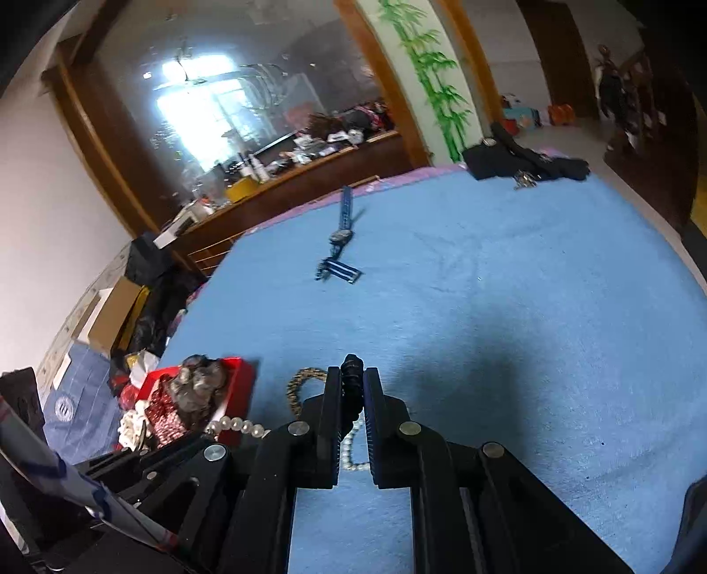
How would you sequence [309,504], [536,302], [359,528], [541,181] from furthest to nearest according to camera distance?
1. [541,181]
2. [536,302]
3. [309,504]
4. [359,528]

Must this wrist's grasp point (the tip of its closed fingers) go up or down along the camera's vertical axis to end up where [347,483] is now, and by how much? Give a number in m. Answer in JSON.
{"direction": "down", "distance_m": 0.110}

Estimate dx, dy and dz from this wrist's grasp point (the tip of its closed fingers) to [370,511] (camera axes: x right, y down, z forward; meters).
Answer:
(0.016, 0.122, 0.035)

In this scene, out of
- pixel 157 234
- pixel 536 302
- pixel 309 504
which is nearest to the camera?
pixel 309 504

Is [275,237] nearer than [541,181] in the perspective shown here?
No

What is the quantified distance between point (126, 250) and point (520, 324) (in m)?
1.970

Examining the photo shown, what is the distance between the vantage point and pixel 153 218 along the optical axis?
3.530 feet

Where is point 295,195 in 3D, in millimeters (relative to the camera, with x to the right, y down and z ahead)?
(-165, -342, 790)

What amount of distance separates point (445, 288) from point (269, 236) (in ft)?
1.584

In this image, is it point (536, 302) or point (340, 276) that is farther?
point (340, 276)

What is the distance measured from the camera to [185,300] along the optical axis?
45.67 inches

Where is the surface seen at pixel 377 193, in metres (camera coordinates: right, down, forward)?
(0.063, -0.243, 0.556)

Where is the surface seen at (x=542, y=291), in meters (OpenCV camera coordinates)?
(0.201, -0.014, 0.230)

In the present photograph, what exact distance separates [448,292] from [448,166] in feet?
1.282

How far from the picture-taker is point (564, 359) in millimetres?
174

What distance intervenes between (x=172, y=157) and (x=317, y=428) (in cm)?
145.0

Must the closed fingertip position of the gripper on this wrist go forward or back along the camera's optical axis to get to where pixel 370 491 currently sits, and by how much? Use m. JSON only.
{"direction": "forward", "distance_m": 0.048}

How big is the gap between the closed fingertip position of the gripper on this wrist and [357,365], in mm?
8

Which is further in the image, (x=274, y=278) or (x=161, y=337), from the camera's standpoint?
(x=161, y=337)

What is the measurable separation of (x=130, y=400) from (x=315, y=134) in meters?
1.220

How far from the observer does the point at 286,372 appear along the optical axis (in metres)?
0.305

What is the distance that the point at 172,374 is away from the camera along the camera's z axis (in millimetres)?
365

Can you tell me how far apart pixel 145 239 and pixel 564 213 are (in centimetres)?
165.4

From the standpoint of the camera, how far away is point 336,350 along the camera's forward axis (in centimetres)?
29.9

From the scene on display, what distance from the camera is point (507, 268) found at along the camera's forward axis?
272mm

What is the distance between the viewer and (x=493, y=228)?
32.8 cm

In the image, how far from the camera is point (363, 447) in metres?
0.208
